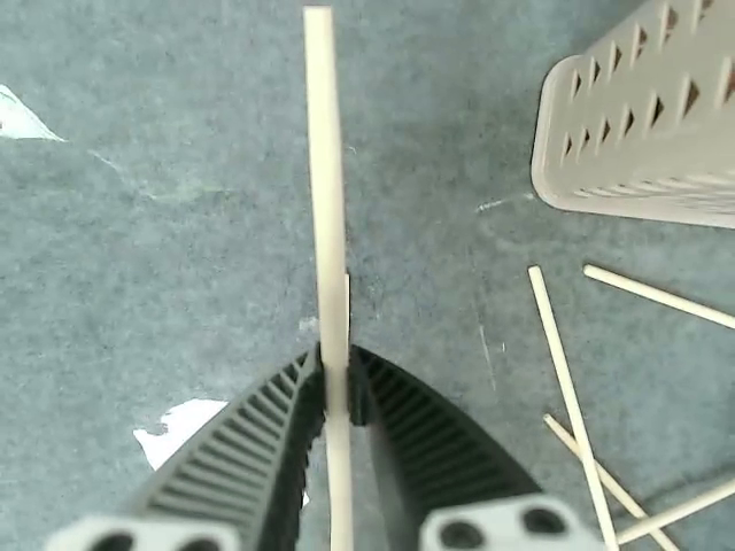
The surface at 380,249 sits 25.8 cm from the camera.
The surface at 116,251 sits 25.3 cm from the camera.
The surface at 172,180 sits 25.2 cm from the camera.
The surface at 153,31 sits 24.7 cm from the camera.
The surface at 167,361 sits 25.7 cm from the camera.
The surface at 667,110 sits 15.5 cm from the camera.
